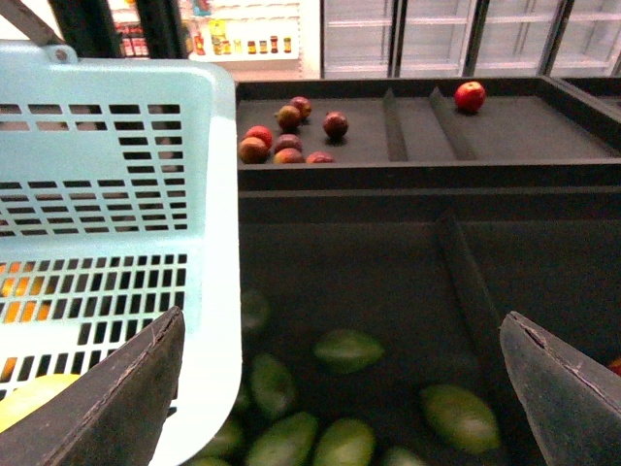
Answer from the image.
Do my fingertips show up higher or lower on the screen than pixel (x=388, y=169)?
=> In the image, the fingertips appear lower than pixel (x=388, y=169).
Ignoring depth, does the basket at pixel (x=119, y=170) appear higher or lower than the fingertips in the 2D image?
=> In the 2D image, the basket at pixel (x=119, y=170) appears higher than the fingertips.
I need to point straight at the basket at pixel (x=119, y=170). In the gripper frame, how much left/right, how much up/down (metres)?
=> It's 0.186 m to the left and 0.055 m down.
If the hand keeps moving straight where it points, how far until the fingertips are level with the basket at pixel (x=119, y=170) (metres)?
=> 0.264 m from the fingertips.
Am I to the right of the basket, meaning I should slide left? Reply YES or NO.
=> YES.
